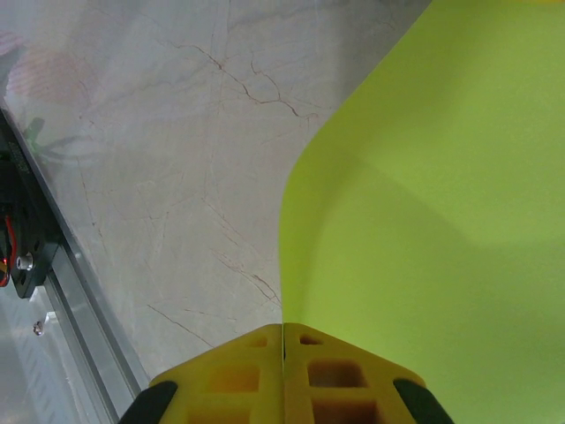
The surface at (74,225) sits 9 inches from the camera.
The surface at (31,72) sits 12 inches from the camera.
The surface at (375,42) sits 5 inches from the camera.
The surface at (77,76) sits 10 inches from the camera.
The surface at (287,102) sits 5 inches from the camera.
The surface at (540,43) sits 4 inches from the camera.
